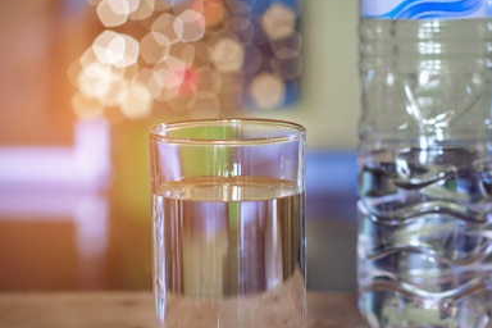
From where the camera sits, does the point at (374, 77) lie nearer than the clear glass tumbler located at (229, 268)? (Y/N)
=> N.
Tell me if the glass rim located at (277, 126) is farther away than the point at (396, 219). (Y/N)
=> N.
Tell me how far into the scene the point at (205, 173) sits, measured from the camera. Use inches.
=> ~28.4 in.
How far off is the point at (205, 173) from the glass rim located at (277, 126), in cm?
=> ~4.6 cm.
